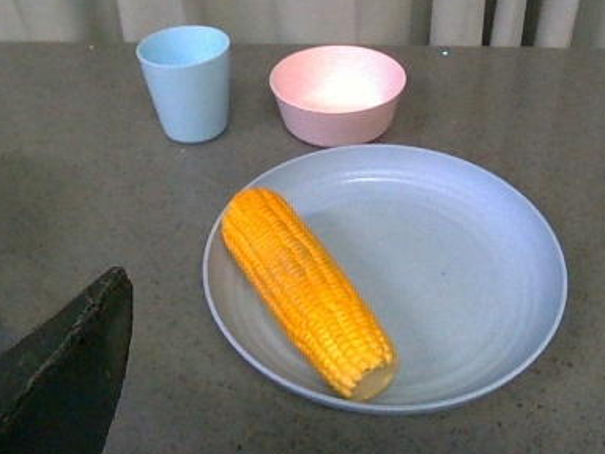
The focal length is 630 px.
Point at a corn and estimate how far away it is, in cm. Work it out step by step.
Location: (314, 300)
Endpoints: (276, 316), (341, 270)
Span in the image = sqrt((341 - 276)^2 + (316 - 270)^2) = 80 px
Actual span ≈ 4.5 cm
Depth = focal length * actual span / span in the image = 630 * 4.5 / 80 = 35.4 cm
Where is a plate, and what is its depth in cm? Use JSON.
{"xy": [451, 256], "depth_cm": 42.7}
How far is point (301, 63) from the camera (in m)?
0.59
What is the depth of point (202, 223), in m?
0.46
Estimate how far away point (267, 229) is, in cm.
38.0
